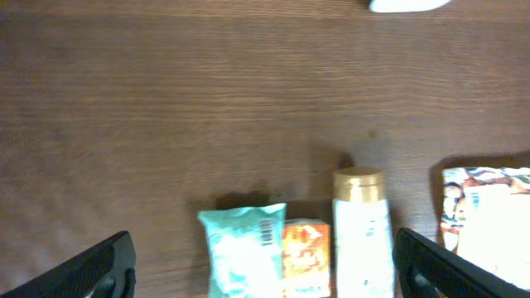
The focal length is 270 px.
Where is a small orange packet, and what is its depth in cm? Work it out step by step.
Location: (306, 232)
Endpoints: (282, 258), (329, 258)
Apparent size = 329 - 282 = 47 px
Real size: about 4.7 cm
Distance = focal length * real size / apparent size = 270 * 4.7 / 47 = 27.0 cm
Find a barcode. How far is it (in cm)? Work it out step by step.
Location: (266, 223)
Endpoints: (265, 219), (267, 245)
Apparent size = sqrt((267 - 265)^2 + (245 - 219)^2) = 26 px
Real size: about 2.3 cm
Distance = focal length * real size / apparent size = 270 * 2.3 / 26 = 23.9 cm
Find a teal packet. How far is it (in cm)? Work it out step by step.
Location: (243, 228)
Endpoints: (209, 250), (281, 250)
Apparent size = 281 - 209 = 72 px
Real size: about 6.7 cm
Distance = focal length * real size / apparent size = 270 * 6.7 / 72 = 25.1 cm
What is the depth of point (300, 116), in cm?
28.4
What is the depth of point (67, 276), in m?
0.063
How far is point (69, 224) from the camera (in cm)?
25.4
